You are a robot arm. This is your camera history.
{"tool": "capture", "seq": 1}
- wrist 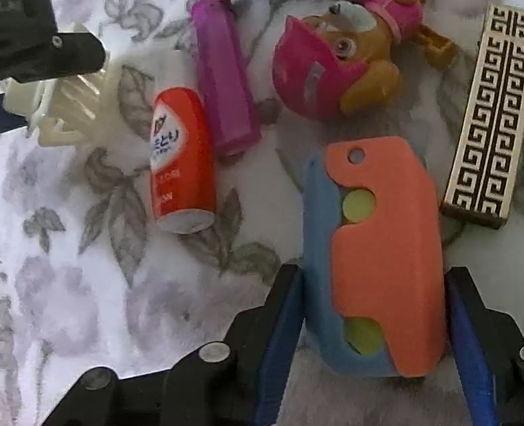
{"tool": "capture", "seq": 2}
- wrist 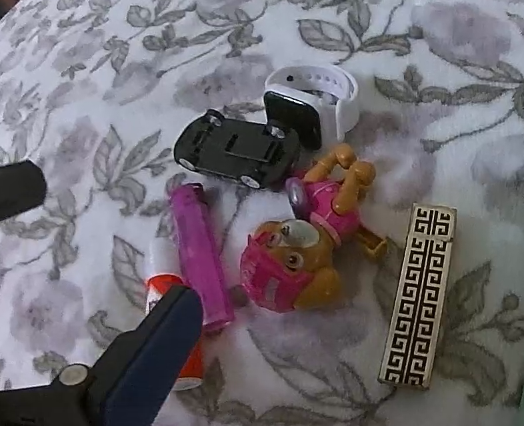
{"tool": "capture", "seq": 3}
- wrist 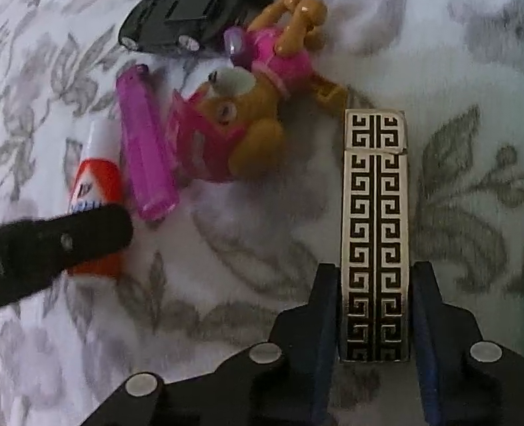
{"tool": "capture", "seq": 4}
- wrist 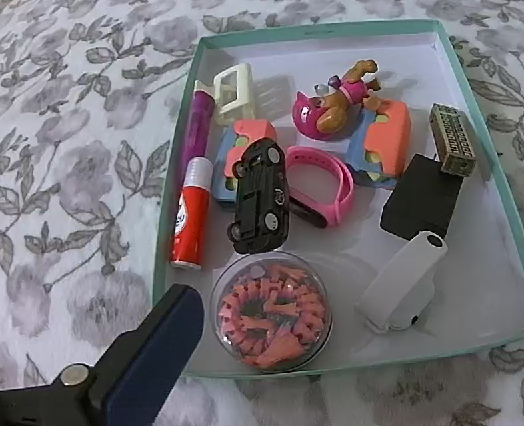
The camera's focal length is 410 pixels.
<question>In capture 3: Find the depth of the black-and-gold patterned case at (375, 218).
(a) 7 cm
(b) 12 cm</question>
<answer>(b) 12 cm</answer>
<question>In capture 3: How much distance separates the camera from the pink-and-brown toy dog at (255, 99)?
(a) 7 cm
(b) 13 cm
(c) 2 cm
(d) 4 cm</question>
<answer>(b) 13 cm</answer>
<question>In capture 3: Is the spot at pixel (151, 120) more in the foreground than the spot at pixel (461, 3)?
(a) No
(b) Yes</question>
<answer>(a) No</answer>
